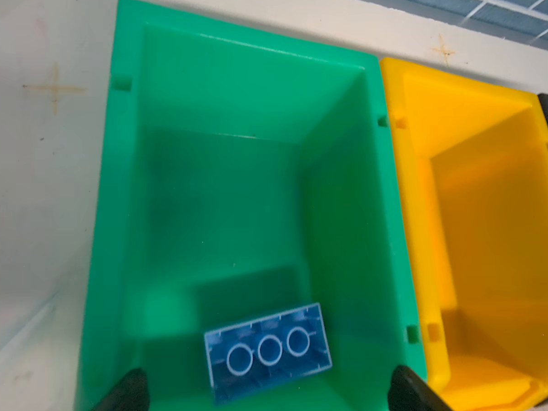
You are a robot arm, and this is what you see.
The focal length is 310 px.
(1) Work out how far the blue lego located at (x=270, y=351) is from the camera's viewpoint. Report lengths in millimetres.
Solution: Approximately 157 millimetres
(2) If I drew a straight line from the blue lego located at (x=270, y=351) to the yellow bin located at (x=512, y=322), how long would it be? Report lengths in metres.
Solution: Approximately 0.160 metres
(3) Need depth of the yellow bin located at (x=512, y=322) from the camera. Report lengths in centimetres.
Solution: Approximately 19.5 centimetres
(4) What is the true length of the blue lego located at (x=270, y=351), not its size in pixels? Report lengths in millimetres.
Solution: Approximately 62 millimetres
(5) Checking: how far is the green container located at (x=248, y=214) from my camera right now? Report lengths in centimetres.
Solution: Approximately 19.0 centimetres
